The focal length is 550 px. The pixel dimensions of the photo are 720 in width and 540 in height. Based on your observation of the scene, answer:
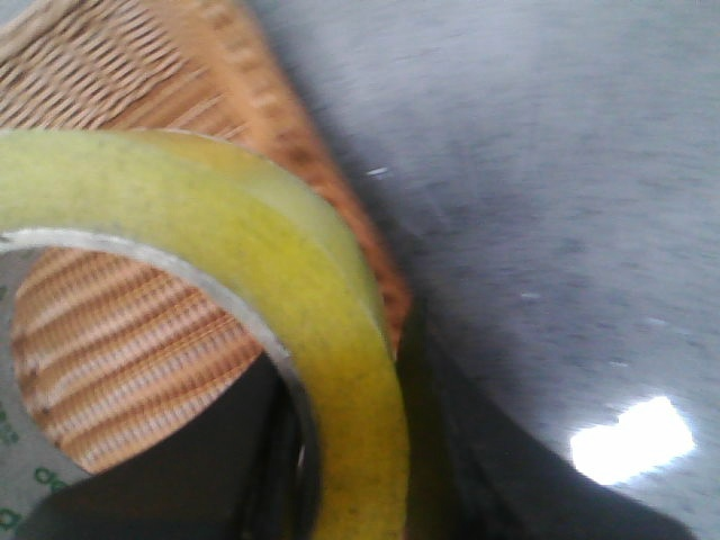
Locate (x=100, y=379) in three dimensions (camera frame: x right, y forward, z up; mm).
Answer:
(-136, 290, -70)

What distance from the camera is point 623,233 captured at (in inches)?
9.66

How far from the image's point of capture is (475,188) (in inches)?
10.50

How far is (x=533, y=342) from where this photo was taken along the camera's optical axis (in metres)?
0.249

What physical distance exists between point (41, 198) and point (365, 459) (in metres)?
0.067

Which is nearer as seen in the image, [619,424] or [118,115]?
[619,424]

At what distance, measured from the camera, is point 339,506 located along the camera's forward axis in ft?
0.318

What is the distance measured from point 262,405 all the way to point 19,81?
0.895 ft

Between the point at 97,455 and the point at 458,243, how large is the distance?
21.1 centimetres

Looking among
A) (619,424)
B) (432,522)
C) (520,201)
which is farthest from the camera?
(520,201)

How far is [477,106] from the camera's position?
0.273m

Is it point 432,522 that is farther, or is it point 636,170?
point 636,170

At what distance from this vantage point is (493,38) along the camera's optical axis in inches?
10.86

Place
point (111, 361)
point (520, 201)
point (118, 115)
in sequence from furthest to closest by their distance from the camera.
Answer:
point (118, 115)
point (111, 361)
point (520, 201)

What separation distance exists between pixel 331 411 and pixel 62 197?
0.054 m

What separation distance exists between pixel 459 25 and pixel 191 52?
5.55 inches

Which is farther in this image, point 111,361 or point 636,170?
point 111,361

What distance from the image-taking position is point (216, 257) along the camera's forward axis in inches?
3.39

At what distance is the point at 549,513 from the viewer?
61 mm

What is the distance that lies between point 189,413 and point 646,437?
0.207m

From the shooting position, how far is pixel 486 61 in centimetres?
27.5

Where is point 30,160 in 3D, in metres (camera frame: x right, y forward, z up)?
(-0.049, 0.083, 0.013)

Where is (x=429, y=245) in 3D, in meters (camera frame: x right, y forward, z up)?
(0.033, 0.269, 0.000)
